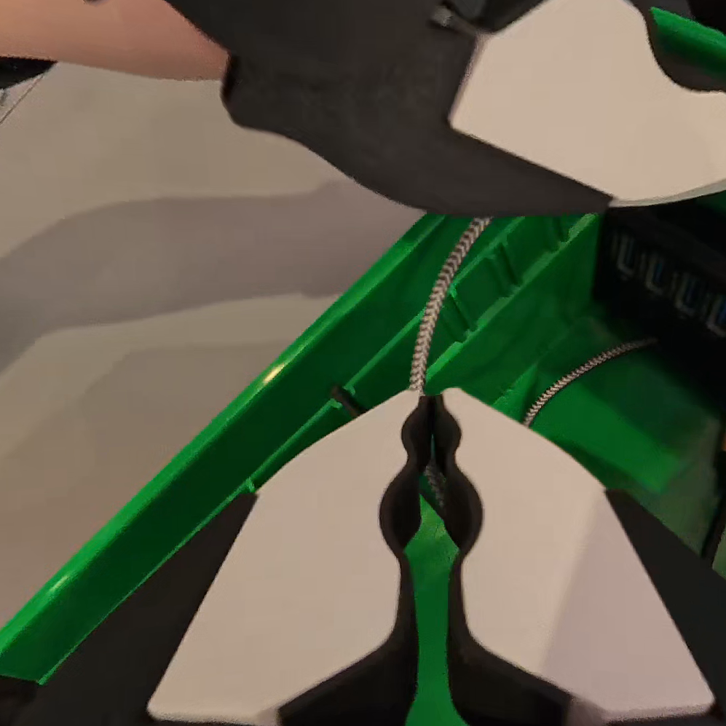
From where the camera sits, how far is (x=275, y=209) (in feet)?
1.191

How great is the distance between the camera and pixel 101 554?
0.601 ft

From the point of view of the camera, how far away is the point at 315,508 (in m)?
0.093

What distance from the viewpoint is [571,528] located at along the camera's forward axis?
84mm

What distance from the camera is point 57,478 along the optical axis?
1.162ft

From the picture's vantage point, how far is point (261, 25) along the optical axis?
0.265 ft

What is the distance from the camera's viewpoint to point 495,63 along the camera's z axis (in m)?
0.094

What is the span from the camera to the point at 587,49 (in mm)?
97

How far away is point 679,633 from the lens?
0.211 feet
